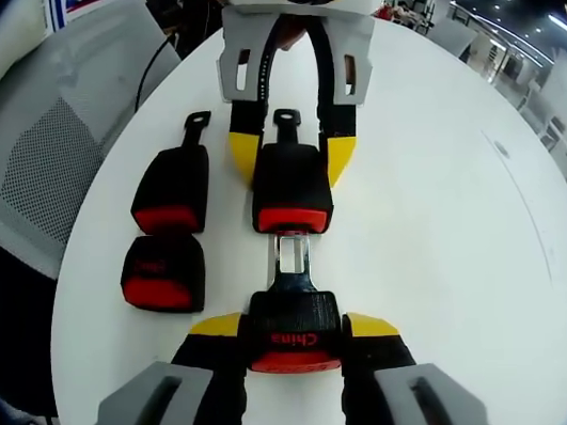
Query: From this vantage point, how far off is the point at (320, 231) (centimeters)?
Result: About 15.1 cm.
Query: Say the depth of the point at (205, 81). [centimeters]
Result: About 28.5 cm.
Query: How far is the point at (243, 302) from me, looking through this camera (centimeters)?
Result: About 13.6 cm.
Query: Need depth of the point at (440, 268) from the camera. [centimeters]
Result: About 15.5 cm.
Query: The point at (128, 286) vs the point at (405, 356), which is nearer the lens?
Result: The point at (405, 356).
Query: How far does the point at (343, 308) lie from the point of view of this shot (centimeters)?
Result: About 13.6 cm.
